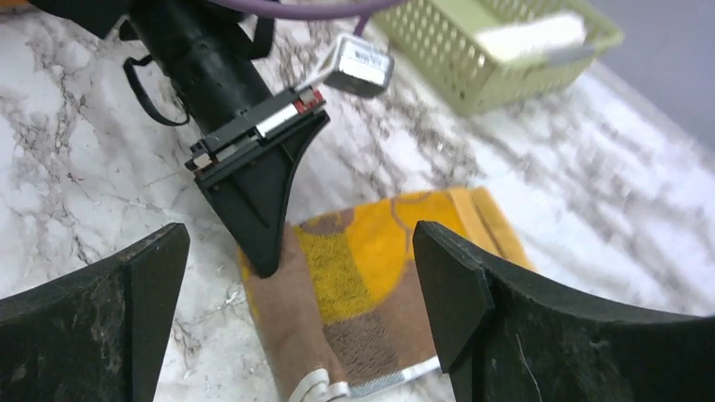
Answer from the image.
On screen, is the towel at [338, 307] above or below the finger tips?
below
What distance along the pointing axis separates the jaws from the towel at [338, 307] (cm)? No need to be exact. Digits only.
3
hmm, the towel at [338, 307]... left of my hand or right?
right
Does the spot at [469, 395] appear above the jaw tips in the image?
no
